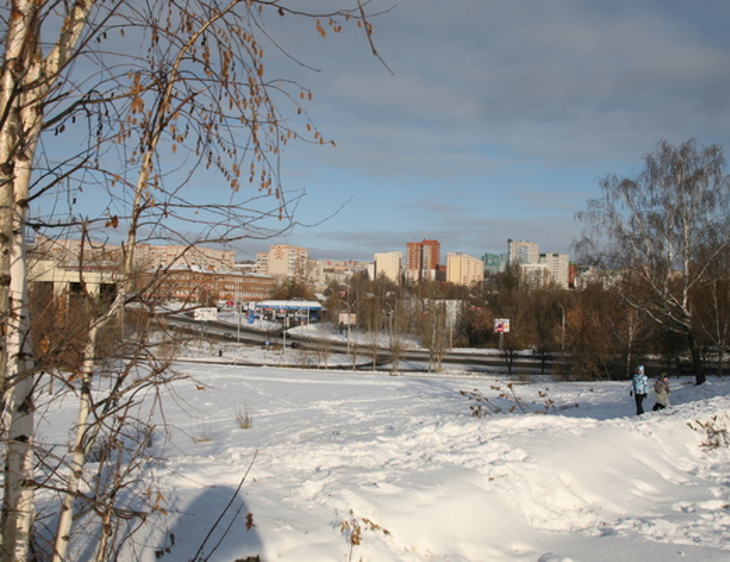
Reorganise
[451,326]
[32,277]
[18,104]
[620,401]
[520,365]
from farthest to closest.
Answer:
[451,326] > [520,365] > [620,401] > [32,277] > [18,104]

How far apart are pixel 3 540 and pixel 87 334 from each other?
949mm

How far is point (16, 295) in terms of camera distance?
2677 mm

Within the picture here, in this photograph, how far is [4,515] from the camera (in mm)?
2756

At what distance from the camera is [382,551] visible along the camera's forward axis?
489 centimetres

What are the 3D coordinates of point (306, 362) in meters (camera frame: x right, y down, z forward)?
(-4.64, 6.58, 48.59)

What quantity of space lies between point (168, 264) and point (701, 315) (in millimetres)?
35828

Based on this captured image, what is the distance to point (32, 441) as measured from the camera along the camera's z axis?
2909 mm

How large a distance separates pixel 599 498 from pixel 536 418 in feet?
10.9

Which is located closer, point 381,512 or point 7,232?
point 7,232

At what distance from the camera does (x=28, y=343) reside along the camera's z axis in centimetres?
272

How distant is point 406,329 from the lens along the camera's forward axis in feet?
215

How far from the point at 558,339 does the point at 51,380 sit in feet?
149

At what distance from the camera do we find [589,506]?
22.8 feet

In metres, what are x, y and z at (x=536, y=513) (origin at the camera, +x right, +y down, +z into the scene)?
(1.86, 2.53, 6.49)

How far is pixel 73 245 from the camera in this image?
119 inches

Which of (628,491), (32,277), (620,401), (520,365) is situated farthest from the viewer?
(520,365)

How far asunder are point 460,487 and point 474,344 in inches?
2398

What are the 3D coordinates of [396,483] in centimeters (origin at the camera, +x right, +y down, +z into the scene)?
(33, 212, 632)

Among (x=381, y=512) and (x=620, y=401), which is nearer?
(x=381, y=512)

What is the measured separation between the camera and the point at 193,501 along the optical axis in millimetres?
5282

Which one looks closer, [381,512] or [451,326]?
[381,512]

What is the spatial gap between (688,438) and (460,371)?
35.2 metres
